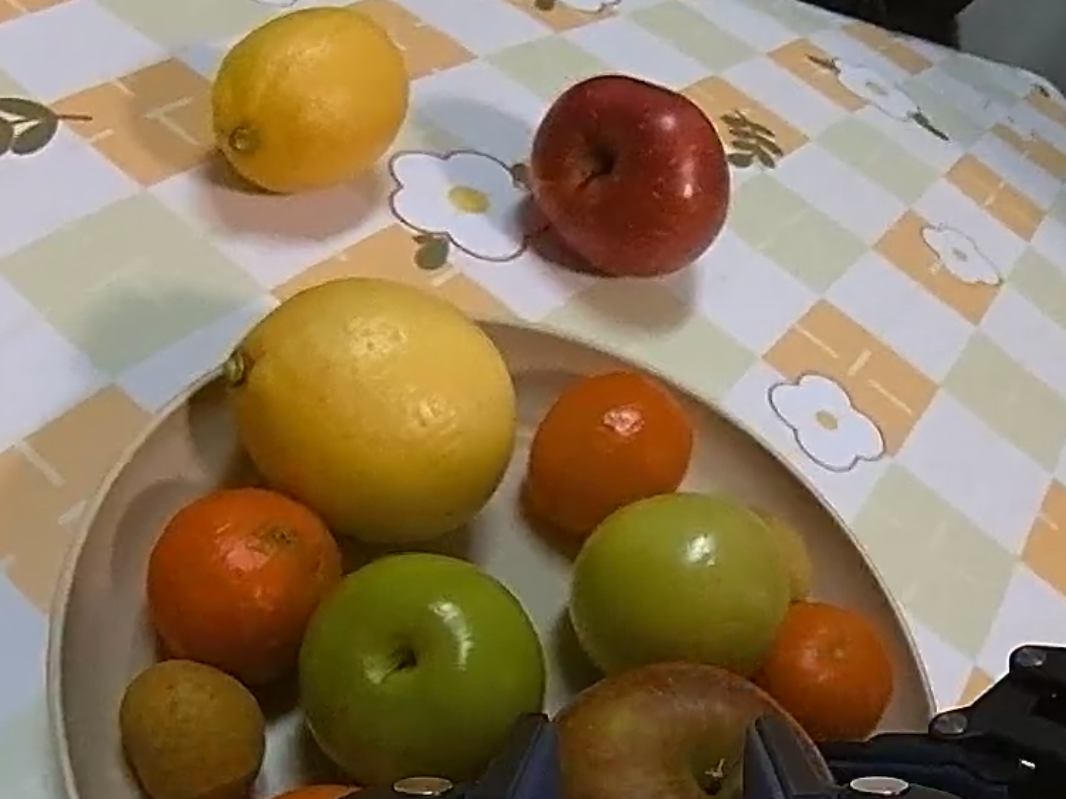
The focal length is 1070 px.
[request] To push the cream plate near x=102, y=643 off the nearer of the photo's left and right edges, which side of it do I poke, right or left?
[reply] right
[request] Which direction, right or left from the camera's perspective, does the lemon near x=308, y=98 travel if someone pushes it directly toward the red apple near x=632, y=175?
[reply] right
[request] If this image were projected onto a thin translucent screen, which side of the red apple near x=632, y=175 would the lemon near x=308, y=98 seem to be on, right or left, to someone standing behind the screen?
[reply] right
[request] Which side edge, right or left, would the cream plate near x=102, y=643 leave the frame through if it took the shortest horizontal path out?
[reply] left
